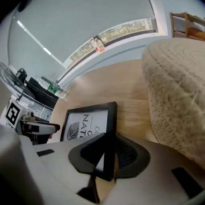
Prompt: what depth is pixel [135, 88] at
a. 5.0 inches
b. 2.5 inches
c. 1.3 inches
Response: a.

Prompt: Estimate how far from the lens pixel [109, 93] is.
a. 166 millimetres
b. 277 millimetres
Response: a.

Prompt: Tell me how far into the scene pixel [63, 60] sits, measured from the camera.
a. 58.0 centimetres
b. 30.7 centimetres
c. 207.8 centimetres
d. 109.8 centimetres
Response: d.

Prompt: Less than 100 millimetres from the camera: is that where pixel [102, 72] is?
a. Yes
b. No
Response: b.

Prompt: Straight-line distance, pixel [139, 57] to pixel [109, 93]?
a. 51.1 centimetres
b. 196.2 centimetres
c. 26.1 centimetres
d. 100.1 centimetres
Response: d.

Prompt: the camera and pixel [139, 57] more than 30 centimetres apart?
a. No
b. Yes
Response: b.

